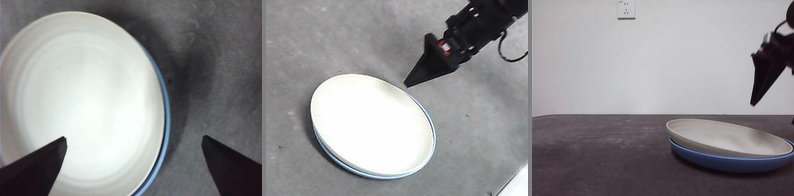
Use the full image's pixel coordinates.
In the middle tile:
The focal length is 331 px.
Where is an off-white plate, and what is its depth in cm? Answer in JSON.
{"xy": [372, 125], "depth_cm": 53.9}
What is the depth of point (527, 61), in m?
0.77
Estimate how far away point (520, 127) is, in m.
0.63
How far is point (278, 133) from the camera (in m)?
0.50
